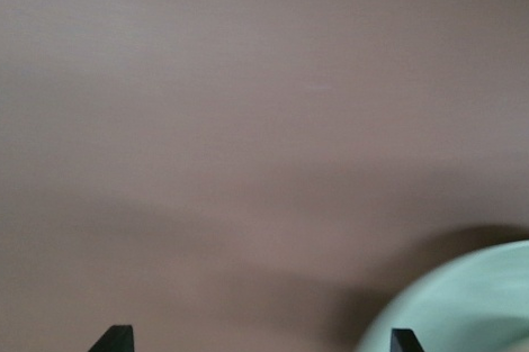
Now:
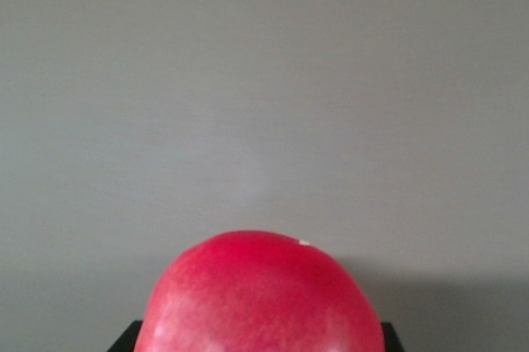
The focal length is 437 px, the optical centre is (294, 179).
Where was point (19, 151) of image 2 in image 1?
out of view
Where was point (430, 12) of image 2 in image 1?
out of view
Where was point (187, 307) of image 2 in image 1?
out of view
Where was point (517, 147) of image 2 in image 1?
[50, 107]
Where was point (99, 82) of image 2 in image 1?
out of view
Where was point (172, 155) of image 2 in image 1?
out of view
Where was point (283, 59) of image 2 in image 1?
out of view
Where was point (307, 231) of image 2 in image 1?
out of view
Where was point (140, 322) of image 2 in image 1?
on the gripper
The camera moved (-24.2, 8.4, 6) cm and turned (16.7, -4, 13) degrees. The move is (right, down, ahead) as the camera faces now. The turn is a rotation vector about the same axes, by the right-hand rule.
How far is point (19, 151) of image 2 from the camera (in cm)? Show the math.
Same point in image 1: out of view, so can't triangulate
Estimated depth: about 24.5 cm
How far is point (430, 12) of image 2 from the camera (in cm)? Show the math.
Same point in image 1: out of view, so can't triangulate
Estimated depth: about 23.0 cm
